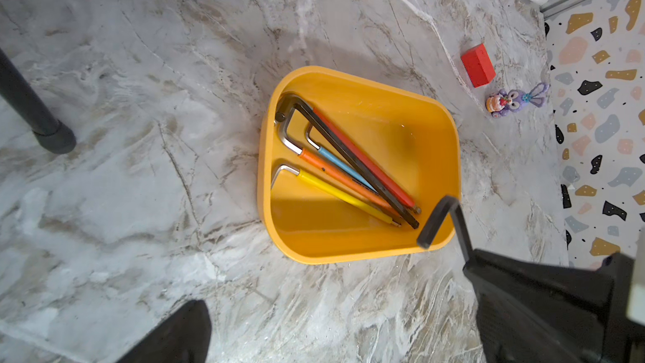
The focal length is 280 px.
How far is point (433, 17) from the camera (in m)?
0.445
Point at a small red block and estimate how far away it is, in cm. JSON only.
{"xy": [478, 64], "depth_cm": 46.1}
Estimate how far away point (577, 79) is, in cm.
66.6
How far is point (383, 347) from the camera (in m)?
0.340
